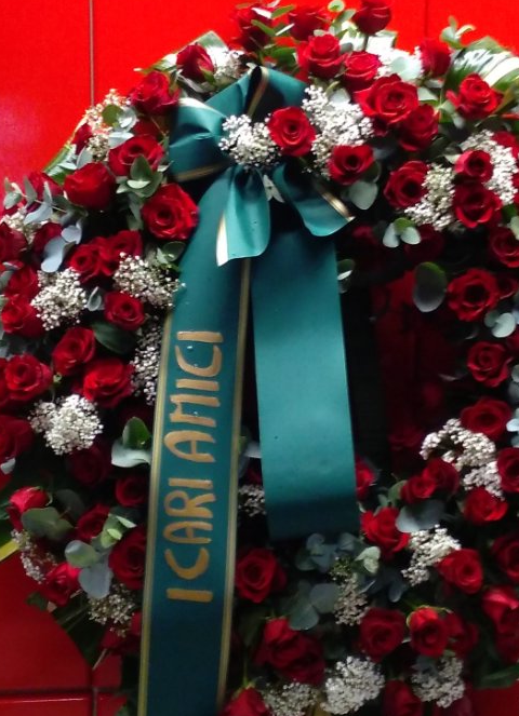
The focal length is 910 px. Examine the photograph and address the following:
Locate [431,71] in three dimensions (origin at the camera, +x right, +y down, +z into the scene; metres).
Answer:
(0.26, -0.43, 1.33)

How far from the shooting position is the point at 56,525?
131cm

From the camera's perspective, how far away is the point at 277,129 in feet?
4.08

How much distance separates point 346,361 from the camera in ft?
4.76

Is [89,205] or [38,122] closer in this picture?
[89,205]

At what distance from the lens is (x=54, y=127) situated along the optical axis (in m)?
1.60

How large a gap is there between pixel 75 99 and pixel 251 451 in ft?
2.35

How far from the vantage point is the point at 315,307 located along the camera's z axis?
50.4 inches

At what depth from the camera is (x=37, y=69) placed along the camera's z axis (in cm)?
158

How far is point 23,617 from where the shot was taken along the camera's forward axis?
1662 mm

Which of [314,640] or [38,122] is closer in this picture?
[314,640]

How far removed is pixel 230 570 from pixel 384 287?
521 millimetres

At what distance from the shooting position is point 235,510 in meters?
1.30

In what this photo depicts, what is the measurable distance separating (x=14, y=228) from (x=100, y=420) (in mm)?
320

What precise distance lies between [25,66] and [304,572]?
0.97m

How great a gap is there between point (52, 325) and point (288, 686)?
0.62 m

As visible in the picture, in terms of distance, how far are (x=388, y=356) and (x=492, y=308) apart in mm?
325

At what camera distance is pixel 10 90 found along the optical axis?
5.19 feet

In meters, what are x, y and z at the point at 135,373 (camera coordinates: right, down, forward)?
(-0.18, 0.02, 1.32)

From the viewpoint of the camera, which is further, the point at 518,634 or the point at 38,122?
the point at 38,122

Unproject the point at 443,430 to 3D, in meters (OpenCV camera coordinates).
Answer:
(0.27, 0.11, 1.32)
